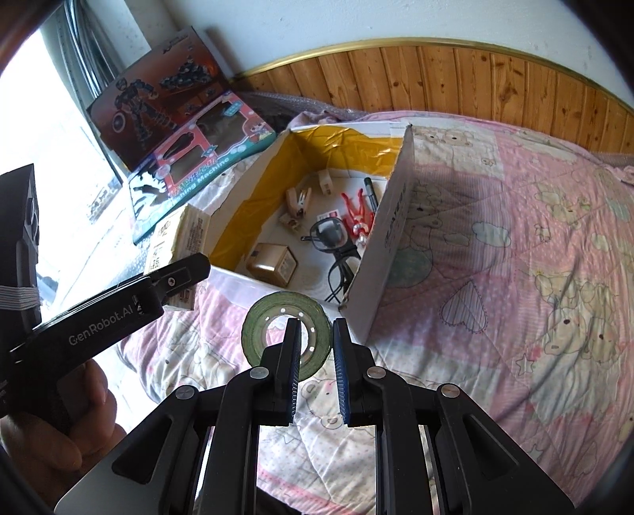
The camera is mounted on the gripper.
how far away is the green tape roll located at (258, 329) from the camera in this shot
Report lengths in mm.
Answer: It's roughly 123 mm from the lens.
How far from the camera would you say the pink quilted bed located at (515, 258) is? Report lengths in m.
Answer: That's 0.257 m.
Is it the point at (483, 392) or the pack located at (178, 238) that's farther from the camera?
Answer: the point at (483, 392)
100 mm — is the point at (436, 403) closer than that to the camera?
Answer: yep
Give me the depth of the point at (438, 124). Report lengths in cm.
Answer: It's 48.4 cm away.
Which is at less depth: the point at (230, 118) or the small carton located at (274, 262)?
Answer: It's the small carton located at (274, 262).
